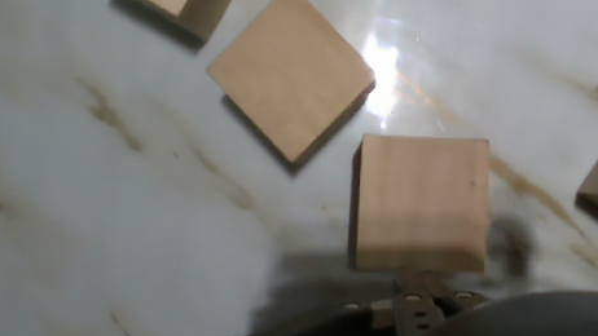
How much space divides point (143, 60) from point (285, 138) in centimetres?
11.7

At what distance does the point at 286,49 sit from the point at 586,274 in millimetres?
204

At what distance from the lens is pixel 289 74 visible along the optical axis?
0.891 ft

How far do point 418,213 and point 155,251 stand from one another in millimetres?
155

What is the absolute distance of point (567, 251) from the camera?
0.319 m

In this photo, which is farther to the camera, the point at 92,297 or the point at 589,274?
the point at 92,297

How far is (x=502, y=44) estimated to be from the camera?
1.055 feet

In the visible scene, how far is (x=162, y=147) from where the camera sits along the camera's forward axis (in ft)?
1.104

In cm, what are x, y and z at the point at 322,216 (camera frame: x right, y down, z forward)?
(1.4, 2.7, 33.0)

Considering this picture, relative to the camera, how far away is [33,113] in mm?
342

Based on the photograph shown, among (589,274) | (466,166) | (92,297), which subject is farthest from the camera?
(92,297)

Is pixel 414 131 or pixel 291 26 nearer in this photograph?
pixel 291 26

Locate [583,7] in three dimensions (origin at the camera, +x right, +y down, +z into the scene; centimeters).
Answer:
(15.7, -8.9, 31.8)

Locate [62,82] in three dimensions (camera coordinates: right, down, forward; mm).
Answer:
(-136, -50, 341)

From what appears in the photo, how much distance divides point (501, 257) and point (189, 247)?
174 millimetres

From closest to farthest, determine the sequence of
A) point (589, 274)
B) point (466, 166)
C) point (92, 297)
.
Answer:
point (466, 166)
point (589, 274)
point (92, 297)

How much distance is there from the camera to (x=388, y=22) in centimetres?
32.7

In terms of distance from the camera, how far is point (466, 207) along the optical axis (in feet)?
0.872

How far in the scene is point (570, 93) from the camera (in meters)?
0.319

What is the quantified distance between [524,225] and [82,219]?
0.249m

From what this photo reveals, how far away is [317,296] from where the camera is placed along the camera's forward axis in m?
0.330

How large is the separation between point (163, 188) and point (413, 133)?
0.145m
